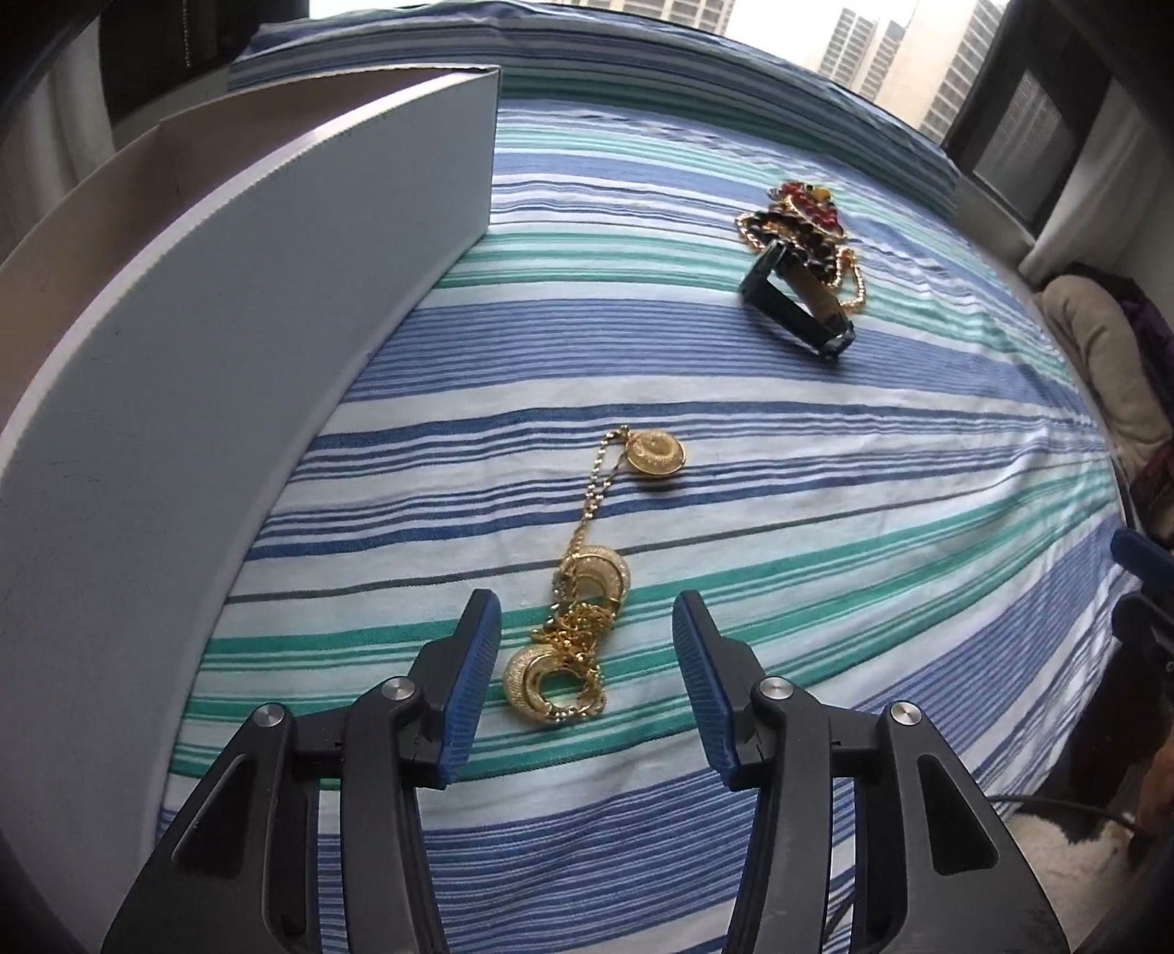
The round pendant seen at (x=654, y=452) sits 6.4 in from the camera.
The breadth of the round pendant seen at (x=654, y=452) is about 0.9 in.
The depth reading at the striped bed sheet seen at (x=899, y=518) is 6.9 in.
